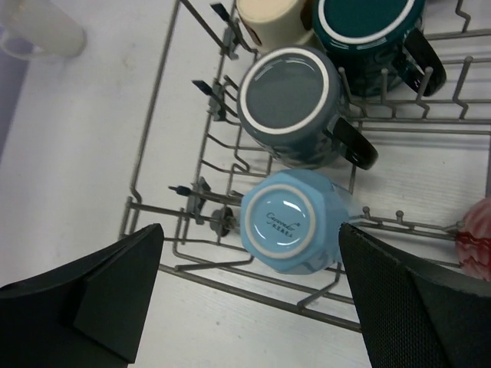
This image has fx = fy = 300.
> Which of the pale blue cup at pixel (x=294, y=214) or the white cup at pixel (x=36, y=21) would a ball rolled straight from the camera at constant speed hit first, if aimed at each in turn? Format: JSON
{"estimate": "the pale blue cup"}
> If depth is the z coordinate along the optical axis, pointing away from the lens, is the depth of the white cup at pixel (x=36, y=21) lower than that of the grey-teal mug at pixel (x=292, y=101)? Format: JSON
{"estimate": "no"}
> Horizontally in the camera view, the space between the white cup at pixel (x=36, y=21) and the dark teal cup at pixel (x=369, y=37) lies on which side of the dark teal cup at pixel (x=369, y=37), left or right? Format: JSON
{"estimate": "left"}
> Moving the white cup at pixel (x=36, y=21) only sideways to close the gap with the dark teal cup at pixel (x=369, y=37), does it go left or right? Format: JSON
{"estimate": "right"}
> If you crop this photo from the bottom edge upward, is the pale blue cup at pixel (x=294, y=214) the last of the two to be cut away, compared with the grey-teal mug? Format: JSON
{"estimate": "no"}
